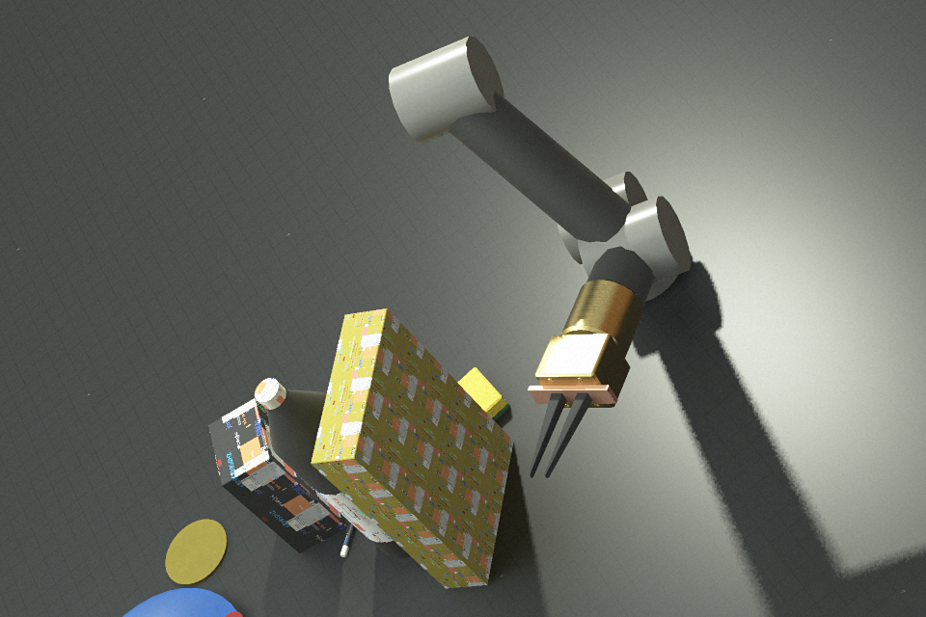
dist the coaster seen at (197, 552) to the box seen at (269, 480) in m? Tell me briefly. Answer: About 0.23 m, straight-line.
dist point (426, 127) to point (519, 540) in m? Tell me briefly. Answer: About 0.55 m, straight-line.
dist point (405, 538) to point (859, 300) in m? Tell me briefly. Answer: About 0.57 m, straight-line.
dist point (601, 400) to point (877, 557) in m? Tell me briefly. Answer: About 0.37 m, straight-line.
